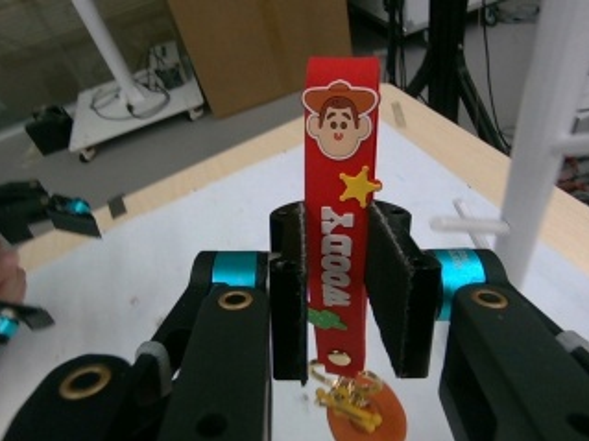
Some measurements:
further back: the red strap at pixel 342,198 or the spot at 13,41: the spot at 13,41
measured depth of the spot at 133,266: 444 millimeters
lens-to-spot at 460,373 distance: 69 millimeters
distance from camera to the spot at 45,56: 2212 millimeters
